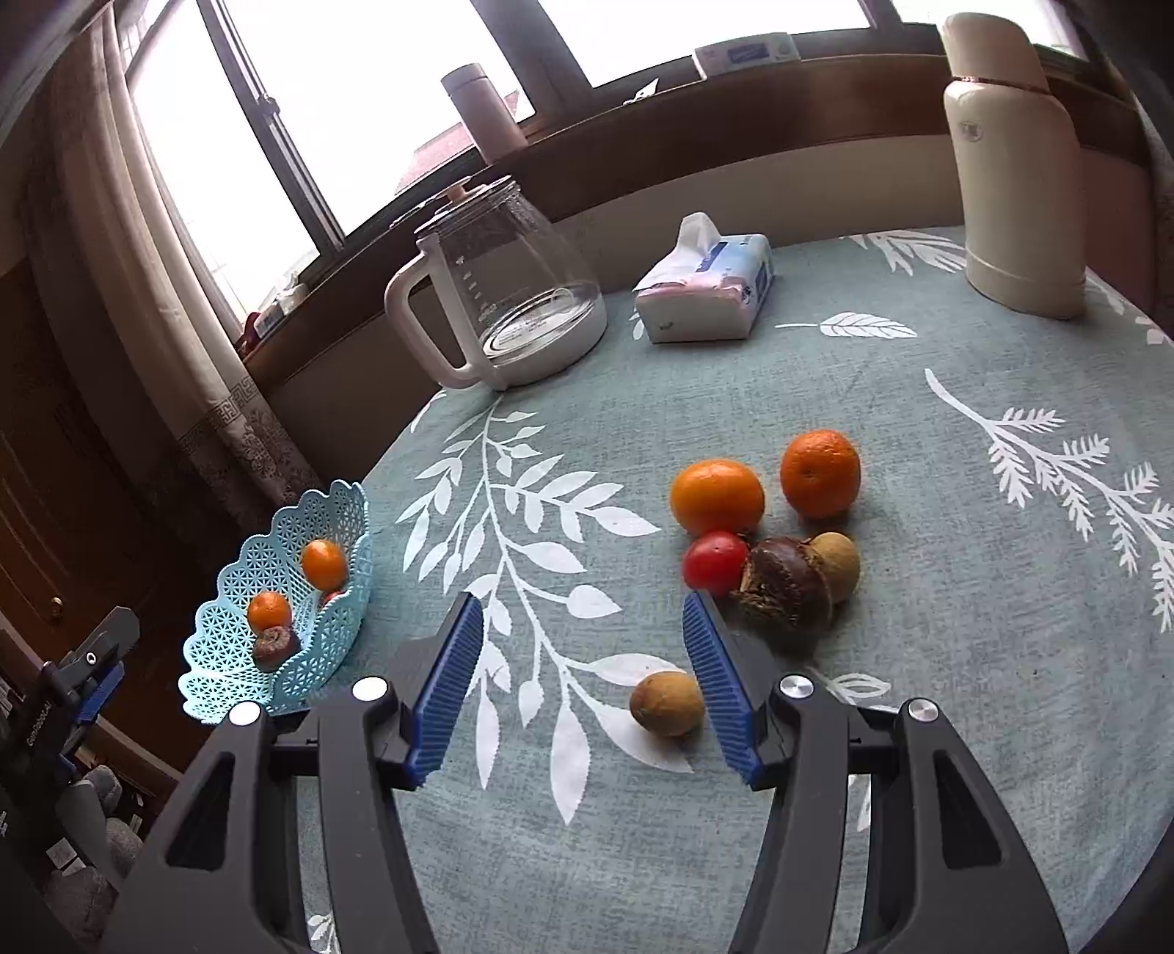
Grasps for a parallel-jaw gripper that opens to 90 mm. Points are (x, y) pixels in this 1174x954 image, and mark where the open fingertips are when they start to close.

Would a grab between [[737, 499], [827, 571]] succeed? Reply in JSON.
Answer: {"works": false, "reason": "misses"}

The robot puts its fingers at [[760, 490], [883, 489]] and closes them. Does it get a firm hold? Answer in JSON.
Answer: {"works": true}

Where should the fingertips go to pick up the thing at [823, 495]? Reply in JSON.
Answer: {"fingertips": [[767, 520], [871, 458]]}

